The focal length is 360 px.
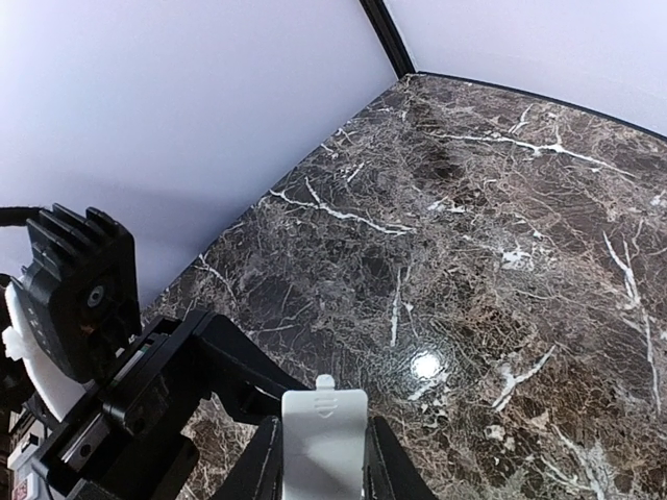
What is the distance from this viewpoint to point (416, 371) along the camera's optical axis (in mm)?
290

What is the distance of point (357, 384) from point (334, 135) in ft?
1.405

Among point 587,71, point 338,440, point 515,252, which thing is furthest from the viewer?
point 587,71

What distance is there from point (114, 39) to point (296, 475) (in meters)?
0.562

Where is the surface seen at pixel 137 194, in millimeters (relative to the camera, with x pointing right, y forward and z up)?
(-297, 511, 90)

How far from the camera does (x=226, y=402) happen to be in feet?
0.557

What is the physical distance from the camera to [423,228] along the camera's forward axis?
38.0cm

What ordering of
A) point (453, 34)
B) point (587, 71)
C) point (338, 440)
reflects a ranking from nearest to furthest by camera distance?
point (338, 440)
point (587, 71)
point (453, 34)

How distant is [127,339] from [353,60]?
636mm

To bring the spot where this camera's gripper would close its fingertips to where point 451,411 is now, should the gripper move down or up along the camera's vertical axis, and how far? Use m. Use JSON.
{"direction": "down", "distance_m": 0.076}

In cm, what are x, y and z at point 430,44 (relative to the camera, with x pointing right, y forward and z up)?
(19.2, 54.7, 37.0)

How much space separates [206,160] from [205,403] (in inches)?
14.53

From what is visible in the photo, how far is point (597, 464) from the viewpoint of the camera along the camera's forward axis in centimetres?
16.9

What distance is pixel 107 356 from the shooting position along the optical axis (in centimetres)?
10.8

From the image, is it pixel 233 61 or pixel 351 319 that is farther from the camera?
pixel 233 61

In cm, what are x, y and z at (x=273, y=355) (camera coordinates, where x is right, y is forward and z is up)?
(-5.5, 37.7, -11.4)

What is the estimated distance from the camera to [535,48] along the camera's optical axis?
0.373 m

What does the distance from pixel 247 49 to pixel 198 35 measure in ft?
0.273

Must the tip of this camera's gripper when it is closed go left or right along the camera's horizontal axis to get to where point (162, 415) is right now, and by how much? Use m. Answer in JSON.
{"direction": "left", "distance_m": 0.070}

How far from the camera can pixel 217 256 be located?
1.807ft

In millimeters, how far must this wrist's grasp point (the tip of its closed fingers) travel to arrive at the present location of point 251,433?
280

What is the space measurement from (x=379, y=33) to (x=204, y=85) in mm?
351

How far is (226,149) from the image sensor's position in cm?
55.4

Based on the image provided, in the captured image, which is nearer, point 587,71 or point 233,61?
point 587,71

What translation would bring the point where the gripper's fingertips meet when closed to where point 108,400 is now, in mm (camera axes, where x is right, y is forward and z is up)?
(-84, 20, -6)

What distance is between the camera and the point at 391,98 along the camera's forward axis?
1.906ft

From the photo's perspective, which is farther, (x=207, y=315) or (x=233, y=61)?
(x=233, y=61)
